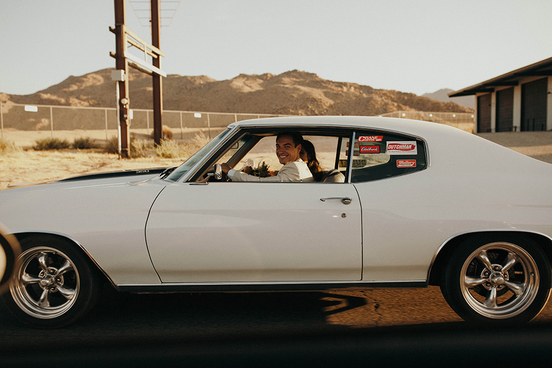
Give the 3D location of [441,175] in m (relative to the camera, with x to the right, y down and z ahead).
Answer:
(1.18, -0.06, 3.37)

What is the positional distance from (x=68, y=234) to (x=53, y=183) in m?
0.81

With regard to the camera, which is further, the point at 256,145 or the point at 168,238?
the point at 256,145

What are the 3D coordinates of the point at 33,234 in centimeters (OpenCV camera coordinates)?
(-171, 35, 332)

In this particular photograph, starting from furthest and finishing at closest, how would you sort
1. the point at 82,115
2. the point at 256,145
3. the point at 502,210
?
the point at 82,115
the point at 256,145
the point at 502,210

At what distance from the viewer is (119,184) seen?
3.50 metres

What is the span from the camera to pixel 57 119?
58500 mm

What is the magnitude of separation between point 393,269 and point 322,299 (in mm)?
972

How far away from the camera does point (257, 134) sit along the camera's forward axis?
3941 mm

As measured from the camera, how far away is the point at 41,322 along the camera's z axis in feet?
11.0

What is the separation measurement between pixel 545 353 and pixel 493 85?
35345 millimetres

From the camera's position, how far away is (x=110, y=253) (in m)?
3.25

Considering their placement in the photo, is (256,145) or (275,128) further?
(256,145)

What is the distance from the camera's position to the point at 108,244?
128 inches

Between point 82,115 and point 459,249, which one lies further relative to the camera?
point 82,115

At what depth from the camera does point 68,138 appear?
37344 millimetres

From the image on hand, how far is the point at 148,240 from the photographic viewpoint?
3234 mm

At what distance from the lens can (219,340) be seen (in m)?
3.18

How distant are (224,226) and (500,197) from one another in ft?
6.31

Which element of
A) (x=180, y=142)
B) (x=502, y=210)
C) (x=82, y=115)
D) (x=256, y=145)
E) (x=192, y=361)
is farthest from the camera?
(x=82, y=115)

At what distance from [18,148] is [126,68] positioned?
762 centimetres

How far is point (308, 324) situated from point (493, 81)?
32967 mm

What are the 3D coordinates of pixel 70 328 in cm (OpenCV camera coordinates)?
(-148, 104, 340)
